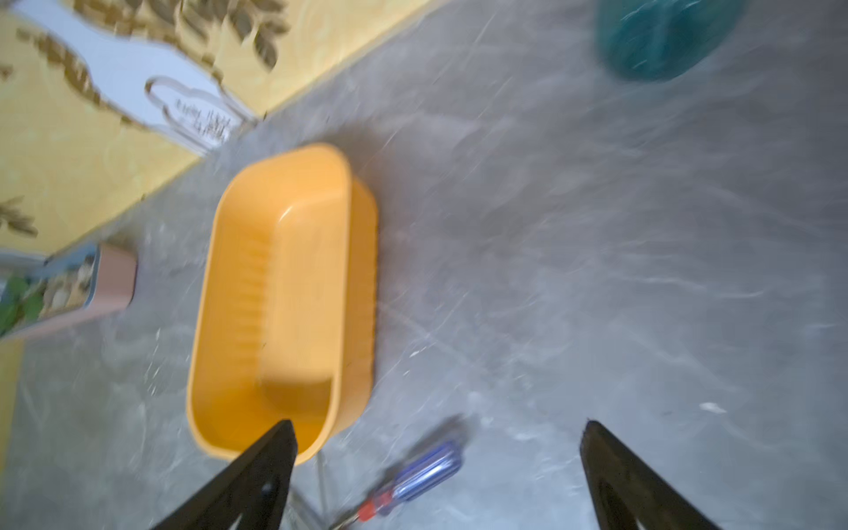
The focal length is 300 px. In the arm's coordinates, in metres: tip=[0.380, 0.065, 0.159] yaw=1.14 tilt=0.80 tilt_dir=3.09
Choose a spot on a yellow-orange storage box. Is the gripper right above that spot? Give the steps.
Yellow-orange storage box: pixel (284, 297)
Going straight down, the gripper lands at: (498, 385)
Gap right in the picture ≈ -0.231 m
Gap up in the picture ≈ 0.078 m
Picture right, in the arm's axes = (cos(yaw), sin(yaw)) = (cos(1.14), sin(1.14)) = (0.418, 0.909)
Picture up, in the arm's axes = (-sin(yaw), cos(yaw)) = (-0.909, 0.418)
Move = gap right × picture right + gap up × picture up = -0.231 × (0.418, 0.909) + 0.078 × (-0.909, 0.418) = (-0.167, -0.177) m
Target = tip + move = (0.380, 0.065) + (-0.167, -0.177) = (0.213, -0.112) m
Length of the move = √((-0.167)² + (-0.177)²) = 0.243 m
Lined up (within 0.02 m)? 0.243 ≥ 0.02, so no
